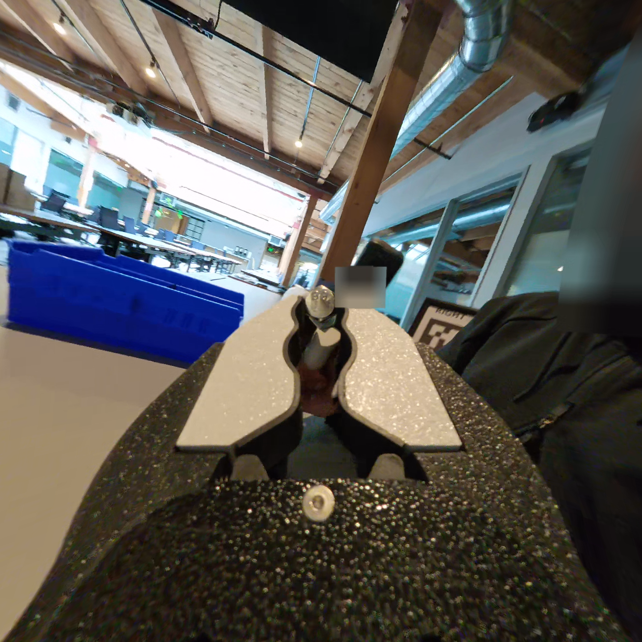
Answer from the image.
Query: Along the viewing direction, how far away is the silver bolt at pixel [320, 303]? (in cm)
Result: Roughly 12.8 cm.
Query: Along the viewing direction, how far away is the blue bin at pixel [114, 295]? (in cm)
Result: Roughly 36.0 cm.
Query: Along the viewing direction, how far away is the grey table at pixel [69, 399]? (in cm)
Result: Roughly 24.9 cm.
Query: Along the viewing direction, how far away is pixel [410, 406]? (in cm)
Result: Roughly 7.3 cm.
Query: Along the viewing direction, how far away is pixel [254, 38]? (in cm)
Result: Roughly 305.9 cm.
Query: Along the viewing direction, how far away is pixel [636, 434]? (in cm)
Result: Roughly 21.2 cm.
